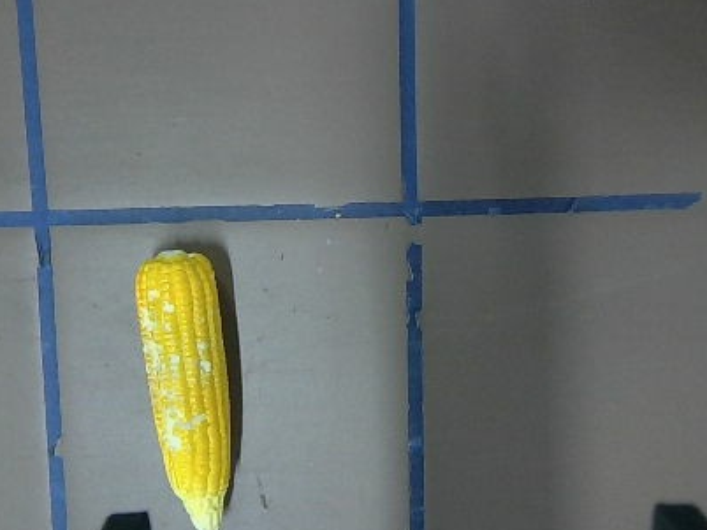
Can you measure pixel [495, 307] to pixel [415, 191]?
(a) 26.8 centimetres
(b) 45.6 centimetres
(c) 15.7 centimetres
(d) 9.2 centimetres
d
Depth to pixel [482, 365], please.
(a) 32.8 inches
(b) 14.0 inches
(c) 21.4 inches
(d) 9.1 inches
c
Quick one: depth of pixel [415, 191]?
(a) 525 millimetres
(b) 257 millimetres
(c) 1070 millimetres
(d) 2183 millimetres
a
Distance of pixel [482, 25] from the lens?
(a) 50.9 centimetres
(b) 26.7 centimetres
a
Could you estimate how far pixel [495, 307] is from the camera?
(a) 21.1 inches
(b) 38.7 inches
a
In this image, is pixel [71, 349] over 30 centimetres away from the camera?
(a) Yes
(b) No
a
